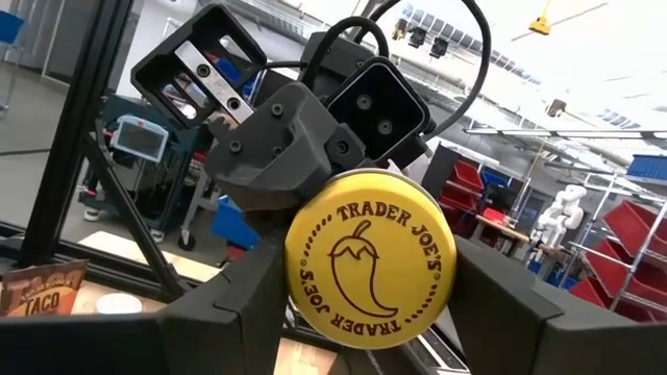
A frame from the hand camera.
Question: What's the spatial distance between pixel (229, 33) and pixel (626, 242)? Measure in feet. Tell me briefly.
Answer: Around 10 ft, point to point.

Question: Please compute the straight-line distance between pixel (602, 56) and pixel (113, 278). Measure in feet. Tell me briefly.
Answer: Approximately 15 ft.

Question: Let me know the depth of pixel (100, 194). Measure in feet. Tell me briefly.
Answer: Looks like 8 ft.

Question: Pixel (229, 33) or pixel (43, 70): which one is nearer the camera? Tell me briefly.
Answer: That's pixel (229, 33).

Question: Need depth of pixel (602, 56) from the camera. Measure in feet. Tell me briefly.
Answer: It's about 11 ft away.

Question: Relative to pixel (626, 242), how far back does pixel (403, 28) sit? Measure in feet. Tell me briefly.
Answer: Approximately 5 ft.

